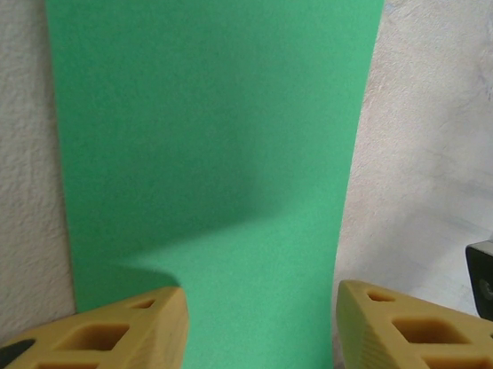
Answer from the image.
What move in the plane normal to the approach direction makes the tool tip face the green paper @ [210, 75] head-on? Round it. left by 1 cm, up by 6 cm
Would the gripper still be short of the green paper @ [210, 75] after advancing 3 cm in the direction it points? Return a boolean. false
